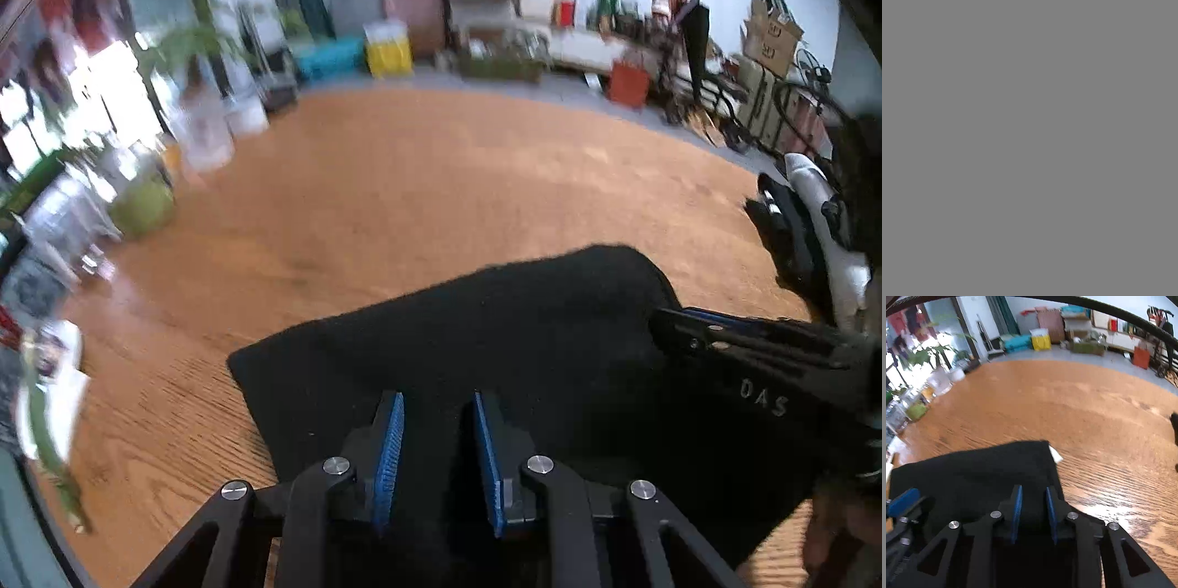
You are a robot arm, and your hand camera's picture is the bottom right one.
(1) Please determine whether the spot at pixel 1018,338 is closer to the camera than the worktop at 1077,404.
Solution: no
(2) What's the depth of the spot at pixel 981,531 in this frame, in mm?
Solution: Around 59 millimetres.
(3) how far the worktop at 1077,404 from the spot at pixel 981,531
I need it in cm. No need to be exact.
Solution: About 25 centimetres apart.
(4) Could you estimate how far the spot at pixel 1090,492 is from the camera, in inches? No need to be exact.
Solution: Close to 6 inches.
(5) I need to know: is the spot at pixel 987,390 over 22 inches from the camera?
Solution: no
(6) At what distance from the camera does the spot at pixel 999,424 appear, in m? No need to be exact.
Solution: Roughly 0.25 metres.
